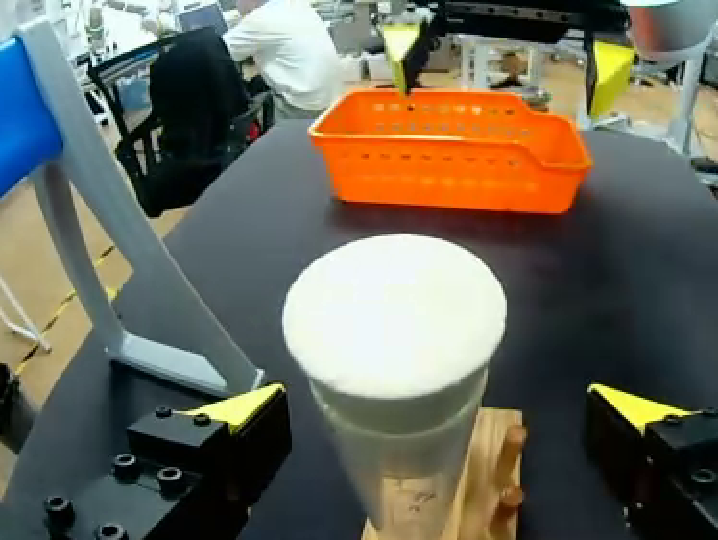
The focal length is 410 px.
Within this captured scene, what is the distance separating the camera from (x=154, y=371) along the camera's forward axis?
300mm

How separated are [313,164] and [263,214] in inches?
4.72

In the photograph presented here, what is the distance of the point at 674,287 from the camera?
295 mm

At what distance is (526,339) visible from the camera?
0.289m

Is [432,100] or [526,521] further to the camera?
[432,100]

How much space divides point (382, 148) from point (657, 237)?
0.308m

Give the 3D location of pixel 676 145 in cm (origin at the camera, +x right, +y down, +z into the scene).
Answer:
(180.3, -71.1, 174.0)

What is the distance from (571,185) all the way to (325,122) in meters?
0.273

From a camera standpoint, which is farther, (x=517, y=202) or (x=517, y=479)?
(x=517, y=202)

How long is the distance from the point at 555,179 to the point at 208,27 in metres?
1.032

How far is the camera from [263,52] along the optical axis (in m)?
1.557

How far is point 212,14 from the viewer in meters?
1.794

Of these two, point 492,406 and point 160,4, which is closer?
point 492,406

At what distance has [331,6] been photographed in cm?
202.4

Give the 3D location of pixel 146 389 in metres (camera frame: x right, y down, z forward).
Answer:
(-0.179, 0.099, 0.297)

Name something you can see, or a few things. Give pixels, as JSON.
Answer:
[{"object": "test tube", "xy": [398, 485]}]

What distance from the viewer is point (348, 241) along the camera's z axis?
40.5 centimetres

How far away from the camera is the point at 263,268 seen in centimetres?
39.2
